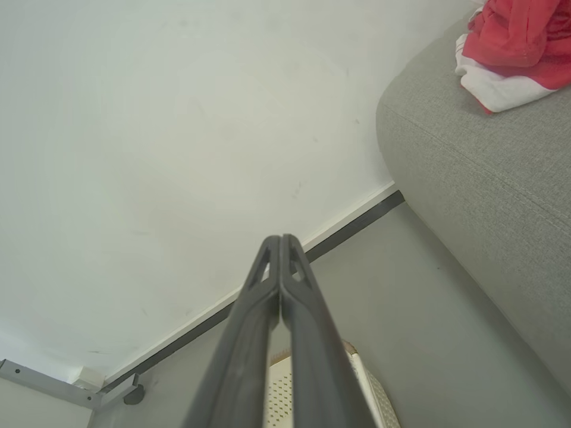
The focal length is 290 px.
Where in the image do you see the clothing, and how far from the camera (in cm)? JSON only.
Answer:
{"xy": [535, 42], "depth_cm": 21.4}

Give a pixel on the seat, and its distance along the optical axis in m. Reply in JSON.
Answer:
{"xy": [535, 190], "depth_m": 0.211}

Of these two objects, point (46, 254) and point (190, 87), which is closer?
point (190, 87)

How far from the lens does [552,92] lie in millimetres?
224

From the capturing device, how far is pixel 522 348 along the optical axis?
1.268ft

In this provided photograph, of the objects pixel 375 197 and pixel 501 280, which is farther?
pixel 375 197

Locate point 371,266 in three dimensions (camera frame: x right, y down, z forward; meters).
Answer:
(0.199, 0.120, 0.663)

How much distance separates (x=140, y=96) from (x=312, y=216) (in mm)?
431

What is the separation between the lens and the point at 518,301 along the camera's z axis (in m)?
0.248

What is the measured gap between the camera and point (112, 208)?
2.122 ft

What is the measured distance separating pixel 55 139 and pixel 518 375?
34.25 inches

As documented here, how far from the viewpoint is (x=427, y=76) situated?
37.7 cm

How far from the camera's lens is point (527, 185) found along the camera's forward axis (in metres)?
0.218

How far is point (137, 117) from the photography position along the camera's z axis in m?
0.562

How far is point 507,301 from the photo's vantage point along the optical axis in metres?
0.274

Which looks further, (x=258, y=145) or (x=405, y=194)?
(x=258, y=145)

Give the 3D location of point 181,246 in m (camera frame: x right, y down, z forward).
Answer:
(-0.255, 0.080, 0.717)

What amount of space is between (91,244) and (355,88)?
67.9 cm

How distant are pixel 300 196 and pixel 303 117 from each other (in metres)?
0.176
